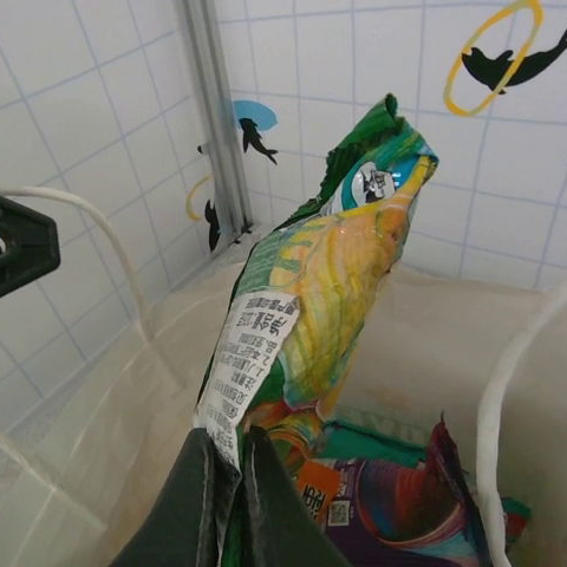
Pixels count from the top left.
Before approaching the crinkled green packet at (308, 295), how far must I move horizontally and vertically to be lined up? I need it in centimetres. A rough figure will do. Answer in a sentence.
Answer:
To line the gripper up with the crinkled green packet at (308, 295), it should move 1 centimetre right and 3 centimetres up.
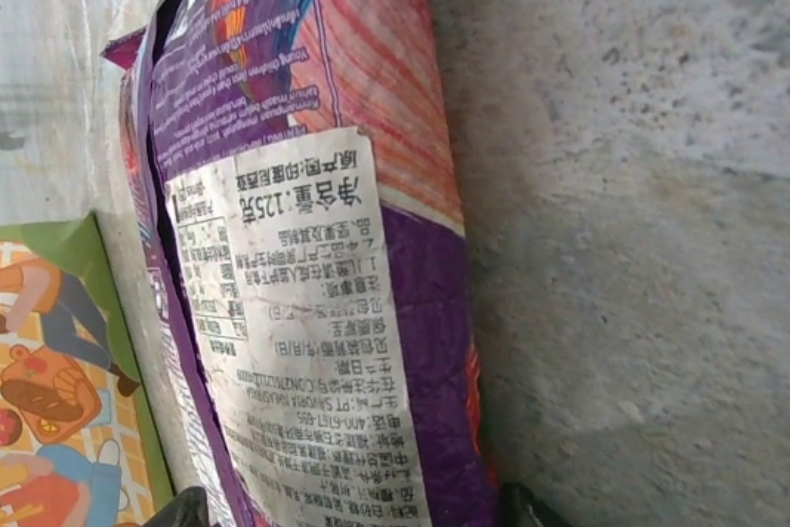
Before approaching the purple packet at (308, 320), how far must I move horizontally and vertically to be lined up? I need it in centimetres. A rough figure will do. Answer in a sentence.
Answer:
To line the gripper up with the purple packet at (308, 320), it should move 1 centimetre left and 4 centimetres up.
